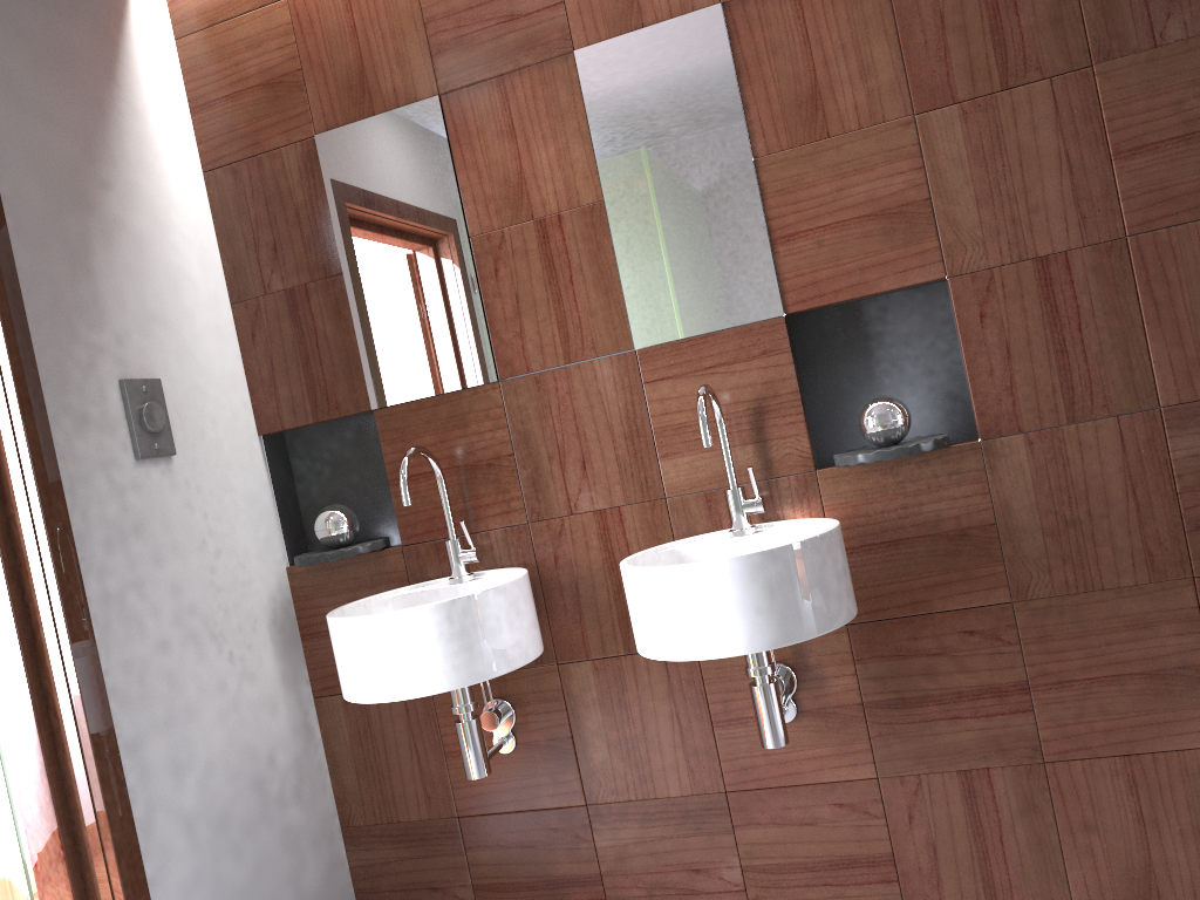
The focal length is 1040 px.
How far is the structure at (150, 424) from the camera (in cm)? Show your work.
Edges: (139, 378), (155, 457)
Physical size ≈ 16.5 cm
Size in pixels = √((155 - 139)² + (457 - 378)²) = 81 px
Distance from the camera = focal length · physical size / size in pixels = 1040 · 16.5 / 81 = 211.9 cm
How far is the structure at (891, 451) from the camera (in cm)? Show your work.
Edges: (834, 462), (949, 440)
Physical size ≈ 23.0 cm
Size in pixels = √((949 - 834)² + (462 - 440)²) = 117 px
Distance from the camera = focal length · physical size / size in pixels = 1040 · 23.0 / 117 = 204.4 cm
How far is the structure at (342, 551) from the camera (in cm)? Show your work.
Edges: (294, 562), (390, 542)
Physical size ≈ 22.9 cm
Size in pixels = √((390 - 294)² + (562 - 542)²) = 98 px
Distance from the camera = focal length · physical size / size in pixels = 1040 · 22.9 / 98 = 243.0 cm
